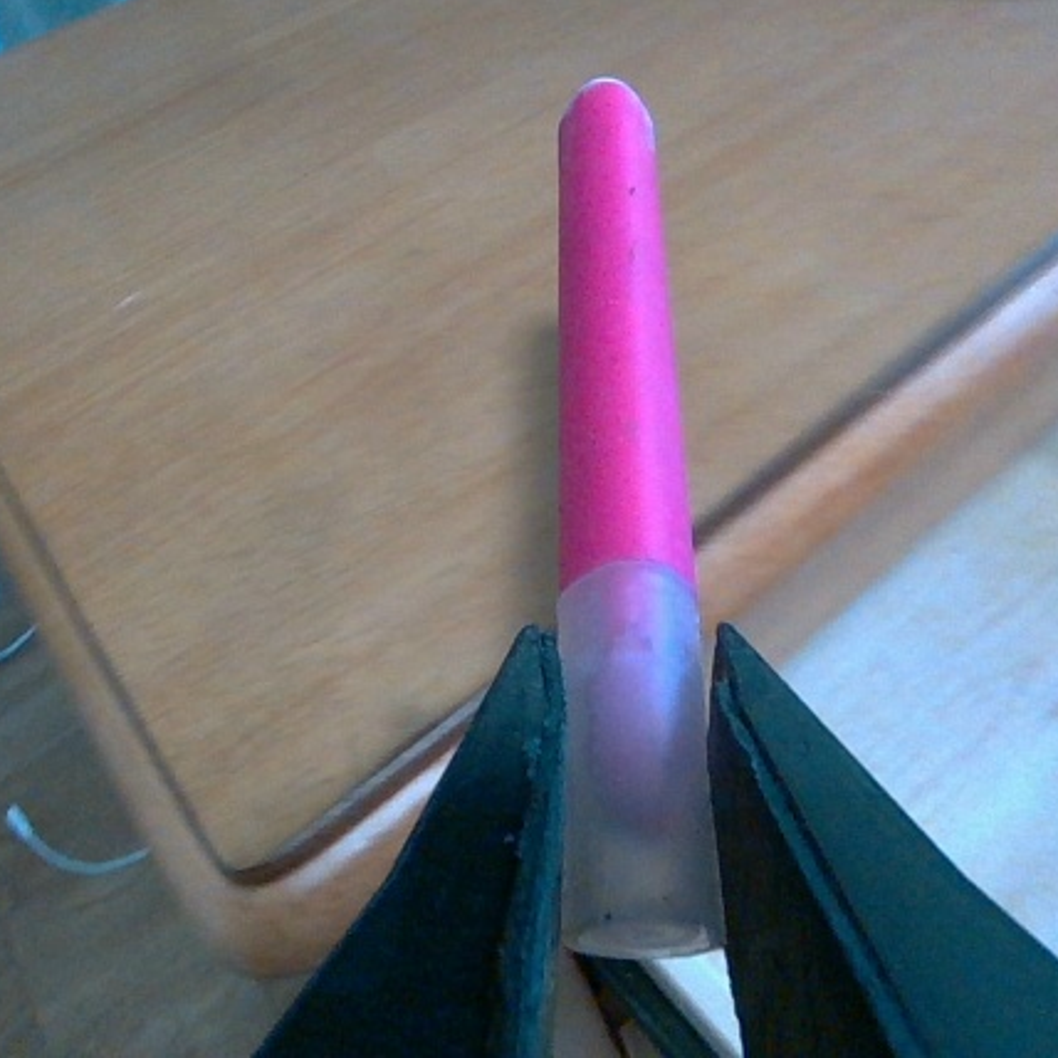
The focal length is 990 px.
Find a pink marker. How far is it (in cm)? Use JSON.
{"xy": [639, 898], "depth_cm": 8.8}
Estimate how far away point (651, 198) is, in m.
0.161
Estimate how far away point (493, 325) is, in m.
0.227
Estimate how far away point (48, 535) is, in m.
0.207
